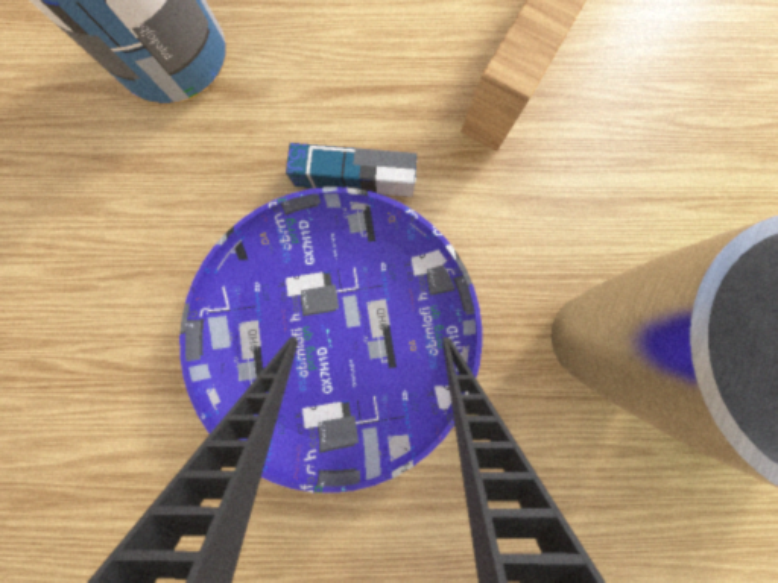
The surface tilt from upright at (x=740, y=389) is 8 deg.
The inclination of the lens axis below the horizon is 83 deg.
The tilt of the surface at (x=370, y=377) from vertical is 90 deg.
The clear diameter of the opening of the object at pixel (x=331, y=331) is 0.156 m.
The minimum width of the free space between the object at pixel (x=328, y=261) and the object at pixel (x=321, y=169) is 0.007 m.
